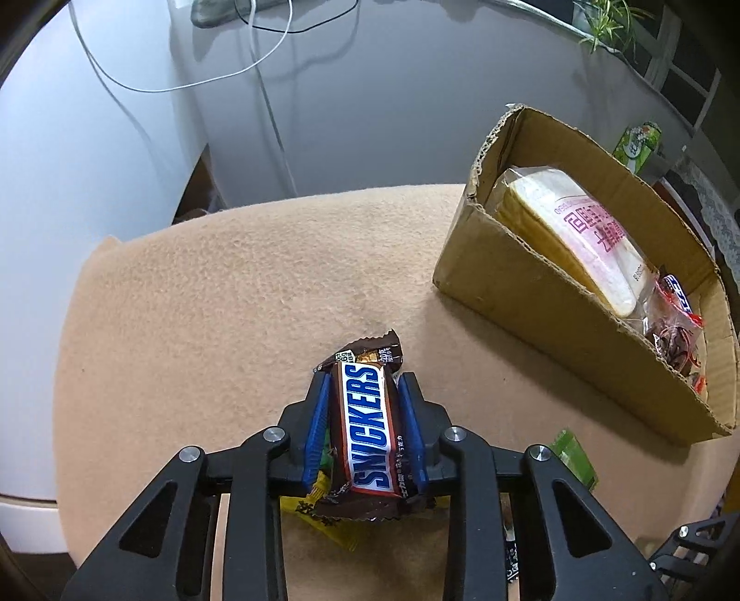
The surface at (365, 399) from the surface at (217, 222), distance? (Unit: cm)

14.9 centimeters

How much is the distance from the surface at (441, 145) to the surface at (184, 336)? (Unit: cm)

63.0 centimeters

How far back from the lens is the surface at (444, 102)? (Unit: cm)

45.4 centimeters

How far do you reckon the surface at (253, 160) is from the surface at (448, 144)? (Unit: cm)

43.6 centimeters

